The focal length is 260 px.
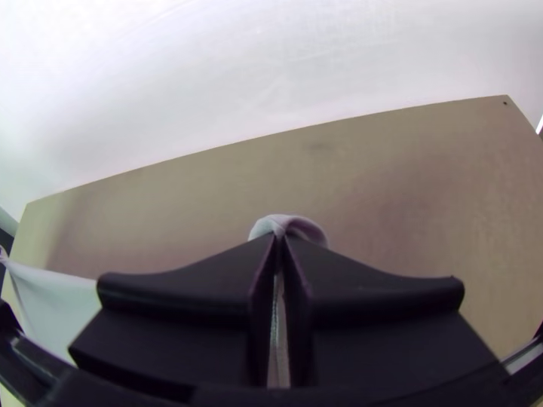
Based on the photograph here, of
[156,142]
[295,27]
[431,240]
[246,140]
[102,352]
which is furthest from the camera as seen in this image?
[156,142]

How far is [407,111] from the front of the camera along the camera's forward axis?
0.287 meters

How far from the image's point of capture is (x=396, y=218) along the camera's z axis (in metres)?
0.230

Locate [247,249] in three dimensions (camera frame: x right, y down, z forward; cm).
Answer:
(-0.8, 1.5, 8.3)

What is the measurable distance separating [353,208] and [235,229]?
127 millimetres

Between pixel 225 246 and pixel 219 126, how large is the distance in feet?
0.601

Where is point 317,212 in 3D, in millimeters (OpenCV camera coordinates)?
(47, 9, 261)

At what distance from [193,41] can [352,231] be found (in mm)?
277

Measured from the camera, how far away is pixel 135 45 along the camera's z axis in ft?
0.812

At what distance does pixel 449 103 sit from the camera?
269 mm

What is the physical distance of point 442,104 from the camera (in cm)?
27.3

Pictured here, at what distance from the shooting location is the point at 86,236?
14.28 inches

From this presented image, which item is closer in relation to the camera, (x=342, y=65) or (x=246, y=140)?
(x=342, y=65)

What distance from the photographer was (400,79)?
0.960ft

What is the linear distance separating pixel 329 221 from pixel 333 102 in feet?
0.580

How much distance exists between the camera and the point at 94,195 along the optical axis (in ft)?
1.350

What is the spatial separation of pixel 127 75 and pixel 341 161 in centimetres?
30.4

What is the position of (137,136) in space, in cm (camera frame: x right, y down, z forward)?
(-22.1, -10.4, 37.6)

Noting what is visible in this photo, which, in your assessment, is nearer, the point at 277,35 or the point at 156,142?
the point at 277,35

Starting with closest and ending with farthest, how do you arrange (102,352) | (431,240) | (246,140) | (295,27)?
(102,352) < (431,240) < (295,27) < (246,140)

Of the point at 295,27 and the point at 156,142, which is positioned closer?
the point at 295,27

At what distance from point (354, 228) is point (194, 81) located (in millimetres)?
265

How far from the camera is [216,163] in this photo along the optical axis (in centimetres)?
34.3
